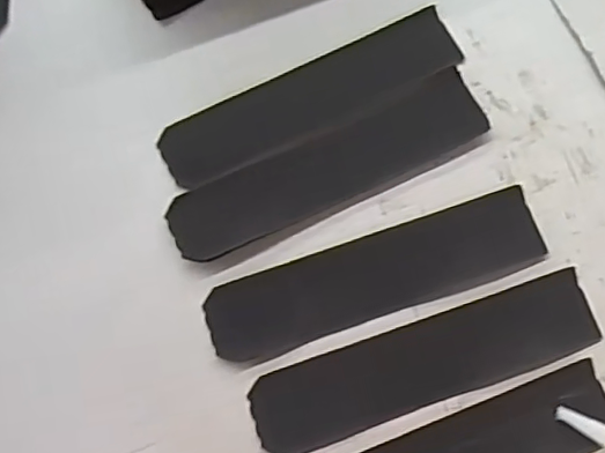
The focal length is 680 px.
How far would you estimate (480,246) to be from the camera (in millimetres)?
286

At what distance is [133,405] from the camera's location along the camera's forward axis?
0.267 m

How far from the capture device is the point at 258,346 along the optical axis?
27.2 cm

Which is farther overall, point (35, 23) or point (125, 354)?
point (35, 23)

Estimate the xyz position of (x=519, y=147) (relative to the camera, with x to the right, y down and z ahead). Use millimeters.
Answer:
(96, -35, 295)

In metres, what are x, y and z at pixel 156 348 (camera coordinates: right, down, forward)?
(-0.057, 0.048, 0.273)

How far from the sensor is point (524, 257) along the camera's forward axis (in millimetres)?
282

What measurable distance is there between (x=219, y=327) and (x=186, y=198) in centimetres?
5.6

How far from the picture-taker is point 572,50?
30.8cm

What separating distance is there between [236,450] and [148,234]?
0.093 metres

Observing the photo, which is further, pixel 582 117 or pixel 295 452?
pixel 582 117

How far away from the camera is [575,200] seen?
28.7 cm

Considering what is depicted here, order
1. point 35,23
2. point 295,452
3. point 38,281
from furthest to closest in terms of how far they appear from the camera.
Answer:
point 35,23 → point 38,281 → point 295,452

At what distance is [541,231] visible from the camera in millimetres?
282

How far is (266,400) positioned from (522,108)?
0.169 meters

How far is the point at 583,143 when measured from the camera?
0.295m

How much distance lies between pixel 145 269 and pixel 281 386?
7.2cm

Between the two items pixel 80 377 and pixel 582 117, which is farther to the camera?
pixel 582 117

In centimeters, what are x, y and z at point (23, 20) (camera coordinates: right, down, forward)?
(-12.7, -9.4, 32.1)

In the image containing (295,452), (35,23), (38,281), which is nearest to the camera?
(295,452)

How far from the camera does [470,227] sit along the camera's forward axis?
288 millimetres

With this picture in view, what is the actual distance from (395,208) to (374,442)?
0.095 meters

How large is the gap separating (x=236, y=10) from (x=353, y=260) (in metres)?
0.136
